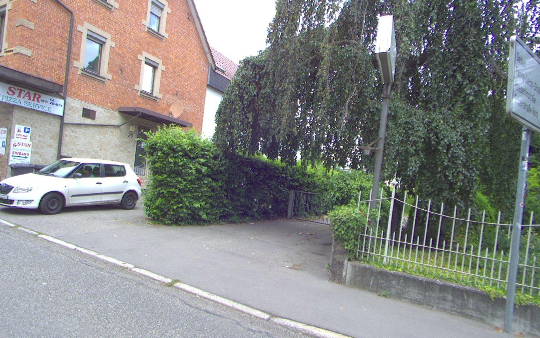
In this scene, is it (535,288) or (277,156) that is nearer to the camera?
(535,288)

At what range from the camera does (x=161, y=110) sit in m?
17.3

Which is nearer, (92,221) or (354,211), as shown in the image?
(354,211)

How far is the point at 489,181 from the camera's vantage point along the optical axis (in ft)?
32.2

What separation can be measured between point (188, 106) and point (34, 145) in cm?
855

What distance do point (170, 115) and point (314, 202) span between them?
911cm

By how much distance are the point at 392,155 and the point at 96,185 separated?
8068mm

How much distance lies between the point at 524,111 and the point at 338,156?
9436 millimetres

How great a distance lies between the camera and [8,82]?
1140 cm

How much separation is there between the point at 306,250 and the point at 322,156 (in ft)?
22.1

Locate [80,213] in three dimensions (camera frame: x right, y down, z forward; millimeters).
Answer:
(-5327, 1185, 9009)

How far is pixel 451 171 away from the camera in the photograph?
7.42 meters

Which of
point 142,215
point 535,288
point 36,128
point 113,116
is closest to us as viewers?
point 535,288

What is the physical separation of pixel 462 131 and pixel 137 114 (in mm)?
13176

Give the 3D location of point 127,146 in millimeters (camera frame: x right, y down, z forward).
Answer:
(-6764, -1028, 15454)

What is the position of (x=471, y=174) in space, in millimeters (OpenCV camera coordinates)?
(4238, 126, 7233)

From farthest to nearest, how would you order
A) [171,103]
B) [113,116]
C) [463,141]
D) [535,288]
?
1. [171,103]
2. [113,116]
3. [463,141]
4. [535,288]

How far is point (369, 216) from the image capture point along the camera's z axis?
589 centimetres

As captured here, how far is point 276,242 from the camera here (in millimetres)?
8296

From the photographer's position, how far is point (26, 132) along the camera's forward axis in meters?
11.7

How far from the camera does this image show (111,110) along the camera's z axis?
48.2ft

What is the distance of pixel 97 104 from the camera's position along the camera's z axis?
554 inches

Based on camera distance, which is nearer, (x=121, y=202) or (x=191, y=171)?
(x=191, y=171)
